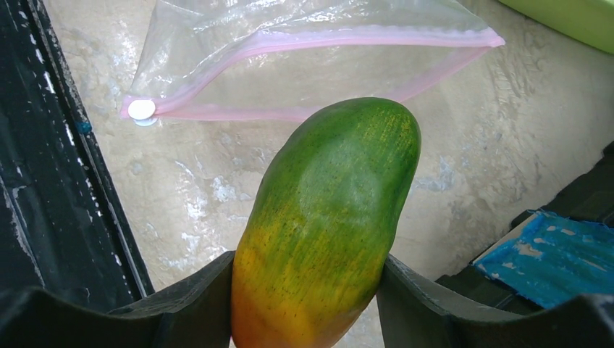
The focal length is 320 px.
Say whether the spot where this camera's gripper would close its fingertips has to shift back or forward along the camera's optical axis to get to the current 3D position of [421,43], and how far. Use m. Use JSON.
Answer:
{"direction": "forward", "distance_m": 0.040}

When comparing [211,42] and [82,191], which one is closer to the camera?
[211,42]

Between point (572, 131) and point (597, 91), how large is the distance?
0.046 meters

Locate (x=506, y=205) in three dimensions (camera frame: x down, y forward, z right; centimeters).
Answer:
(2.7, 30.1, 18.7)

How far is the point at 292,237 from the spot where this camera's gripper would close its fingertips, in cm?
4.2

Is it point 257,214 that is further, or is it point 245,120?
point 245,120

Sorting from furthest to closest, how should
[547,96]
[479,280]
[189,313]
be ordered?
[547,96]
[479,280]
[189,313]

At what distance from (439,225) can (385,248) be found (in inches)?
8.04

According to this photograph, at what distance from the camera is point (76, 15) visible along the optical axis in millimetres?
262

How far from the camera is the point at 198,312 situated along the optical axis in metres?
0.084

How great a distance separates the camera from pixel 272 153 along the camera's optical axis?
28.1cm

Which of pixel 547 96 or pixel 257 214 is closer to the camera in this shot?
pixel 257 214

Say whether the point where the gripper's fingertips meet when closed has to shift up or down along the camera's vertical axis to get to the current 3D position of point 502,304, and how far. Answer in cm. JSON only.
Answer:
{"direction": "down", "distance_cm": 4.1}

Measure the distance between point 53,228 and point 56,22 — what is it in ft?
0.568

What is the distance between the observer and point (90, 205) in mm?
266

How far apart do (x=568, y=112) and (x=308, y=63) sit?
0.256 meters

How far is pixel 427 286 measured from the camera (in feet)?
0.307

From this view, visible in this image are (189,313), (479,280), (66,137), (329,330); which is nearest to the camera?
(189,313)

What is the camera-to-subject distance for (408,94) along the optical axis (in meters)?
0.288

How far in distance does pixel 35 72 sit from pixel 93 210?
0.123 m

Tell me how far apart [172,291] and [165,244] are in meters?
0.211

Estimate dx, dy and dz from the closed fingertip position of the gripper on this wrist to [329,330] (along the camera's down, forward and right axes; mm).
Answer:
(19, -34, 8)

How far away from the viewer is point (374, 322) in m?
0.296

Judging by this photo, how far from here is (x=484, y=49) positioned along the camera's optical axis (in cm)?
20.4

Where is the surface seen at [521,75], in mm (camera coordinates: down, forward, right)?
(-98, 297, 200)

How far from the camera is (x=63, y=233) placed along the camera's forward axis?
0.866 ft

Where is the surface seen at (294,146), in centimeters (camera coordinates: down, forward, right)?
(-1.2, 11.8, -0.7)
